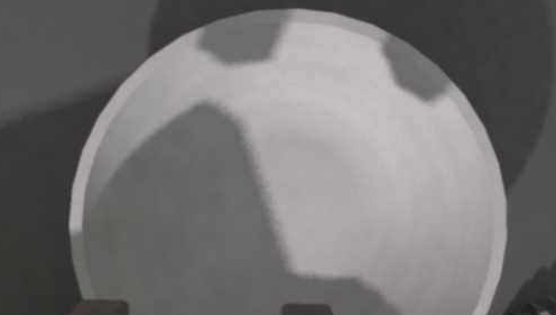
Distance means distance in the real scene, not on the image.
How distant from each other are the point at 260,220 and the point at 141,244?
3.4 cm

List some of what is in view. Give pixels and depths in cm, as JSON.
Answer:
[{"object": "bowl", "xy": [287, 209], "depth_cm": 20.1}]

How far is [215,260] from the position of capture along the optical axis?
202mm

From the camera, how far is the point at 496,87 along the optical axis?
0.203m

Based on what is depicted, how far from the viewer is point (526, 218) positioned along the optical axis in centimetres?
20.7

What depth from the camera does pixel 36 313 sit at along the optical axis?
0.207m

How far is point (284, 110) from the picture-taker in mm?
198

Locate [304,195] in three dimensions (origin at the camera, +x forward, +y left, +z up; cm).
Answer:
(20.1, -0.7, -1.1)

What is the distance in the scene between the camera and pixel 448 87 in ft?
0.563

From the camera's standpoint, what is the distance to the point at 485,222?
17.8 cm

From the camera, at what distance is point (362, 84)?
0.188 meters

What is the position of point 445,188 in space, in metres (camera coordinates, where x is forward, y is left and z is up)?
(0.188, -0.044, -0.008)
